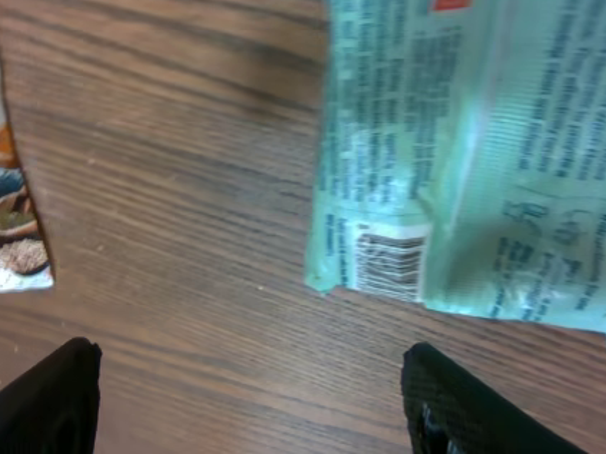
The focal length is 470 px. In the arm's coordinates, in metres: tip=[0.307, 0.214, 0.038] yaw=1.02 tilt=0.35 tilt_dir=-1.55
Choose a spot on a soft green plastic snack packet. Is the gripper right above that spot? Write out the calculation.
Soft green plastic snack packet: pixel (519, 204)
Where the gripper would land: (310, 230)
Offset right in the picture ≈ 0.041 m
Offset up in the picture ≈ 0.035 m
Picture right, in the arm's axes = (cos(yaw), sin(yaw)) = (cos(1.02), sin(1.02)) = (0.523, 0.852)
Picture up, in the arm's axes = (-sin(yaw), cos(yaw)) = (-0.852, 0.523)
Move = offset right × picture right + offset up × picture up = 0.041 × (0.523, 0.852) + 0.035 × (-0.852, 0.523) = (-0.008, 0.053) m
Goal = tip + move = (0.307, 0.214) + (-0.008, 0.053) = (0.299, 0.267) m
Length of the move = √((-0.008)² + 0.053²) = 0.054 m
Lined up (within 0.02 m)? 0.054 ≥ 0.02, so no
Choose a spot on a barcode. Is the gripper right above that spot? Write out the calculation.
Barcode: pixel (388, 255)
Where the gripper would land: (310, 230)
Offset right in the picture ≈ 0.021 m
Offset up in the picture ≈ 0.017 m (measured parallel to the ground, though from here the point appears below the landing spot)
Picture right, in the arm's axes = (cos(yaw), sin(yaw)) = (cos(1.02), sin(1.02)) = (0.523, 0.852)
Picture up, in the arm's axes = (-sin(yaw), cos(yaw)) = (-0.852, 0.523)
Move = offset right × picture right + offset up × picture up = 0.021 × (0.523, 0.852) + 0.017 × (-0.852, 0.523) = (-0.004, 0.027) m
Goal = tip + move = (0.307, 0.214) + (-0.004, 0.027) = (0.303, 0.241) m
Length of the move = √((-0.004)² + 0.027²) = 0.027 m
Lined up (within 0.02 m)? 0.027 ≥ 0.02, so no
